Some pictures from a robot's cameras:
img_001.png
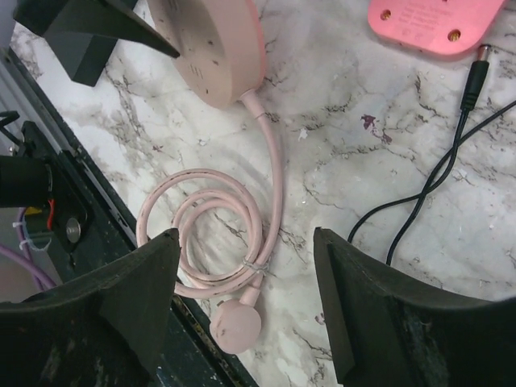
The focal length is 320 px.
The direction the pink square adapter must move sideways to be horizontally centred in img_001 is left.
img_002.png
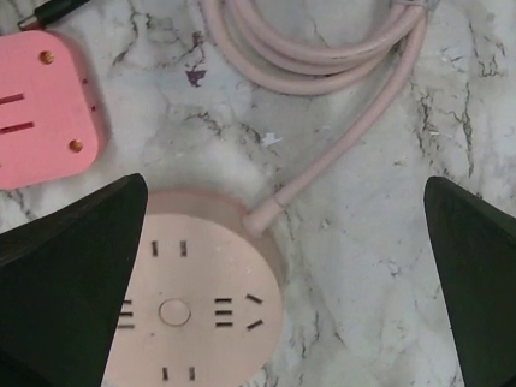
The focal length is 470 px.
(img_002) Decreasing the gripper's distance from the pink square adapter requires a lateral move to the left.
